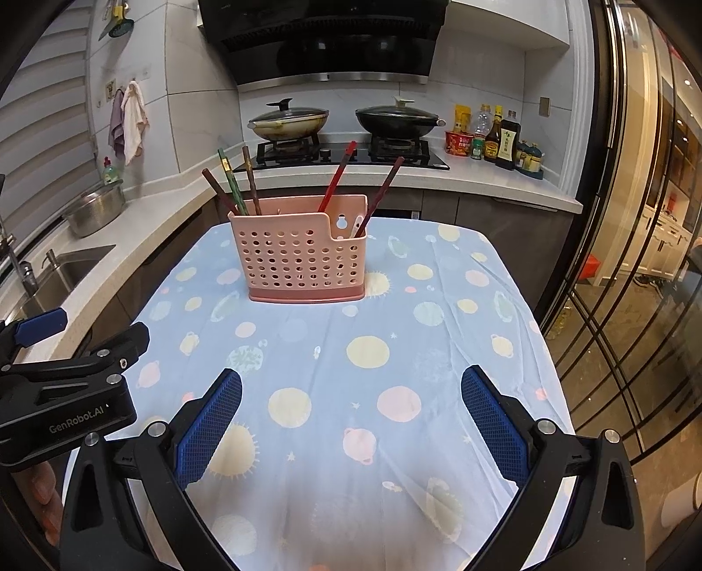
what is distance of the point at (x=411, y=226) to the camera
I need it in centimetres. About 56.2 centimetres from the camera.
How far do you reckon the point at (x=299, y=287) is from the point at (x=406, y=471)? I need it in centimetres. Somewhere around 28.3 centimetres.
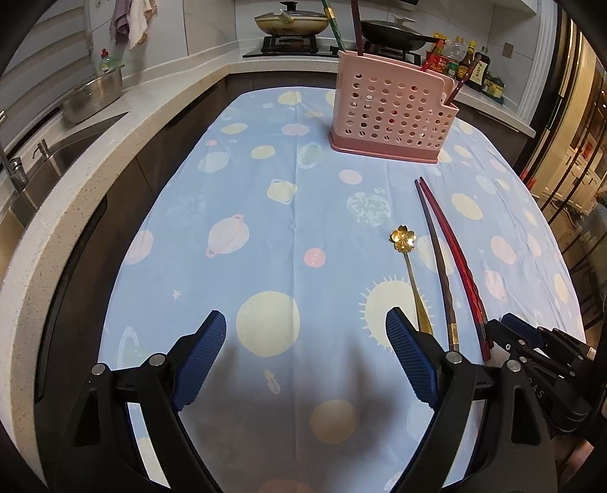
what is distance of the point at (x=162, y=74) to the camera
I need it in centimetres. About 54.5 centimetres from the camera.
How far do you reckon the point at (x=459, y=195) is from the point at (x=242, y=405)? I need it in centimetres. Somewhere around 36.3 centimetres.
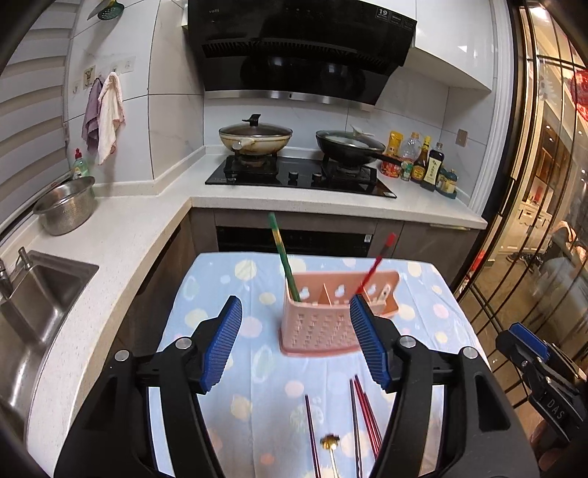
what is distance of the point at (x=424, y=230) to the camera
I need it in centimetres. About 83.9 centimetres from the camera.
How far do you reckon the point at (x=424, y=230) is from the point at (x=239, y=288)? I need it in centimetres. Somewhere around 77.4 centimetres.
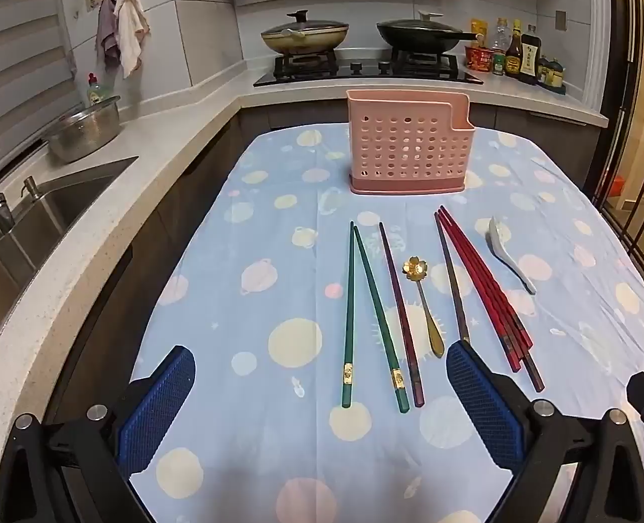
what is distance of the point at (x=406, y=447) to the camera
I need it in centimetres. About 20.4 centimetres from the camera.
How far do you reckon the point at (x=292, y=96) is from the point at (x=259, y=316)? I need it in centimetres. Somewhere around 71.5 centimetres.
